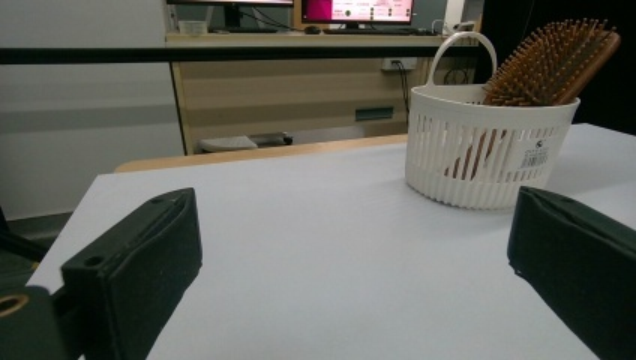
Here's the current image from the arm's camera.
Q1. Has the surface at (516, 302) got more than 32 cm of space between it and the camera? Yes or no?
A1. No

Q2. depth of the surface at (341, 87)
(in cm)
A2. Roughly 151.7 cm

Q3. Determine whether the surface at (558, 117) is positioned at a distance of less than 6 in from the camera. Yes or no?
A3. No

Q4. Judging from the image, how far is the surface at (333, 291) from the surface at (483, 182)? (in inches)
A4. Roughly 7.0 in

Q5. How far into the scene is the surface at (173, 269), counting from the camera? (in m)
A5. Roughly 0.077 m

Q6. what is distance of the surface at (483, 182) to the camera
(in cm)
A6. Roughly 29.6 cm

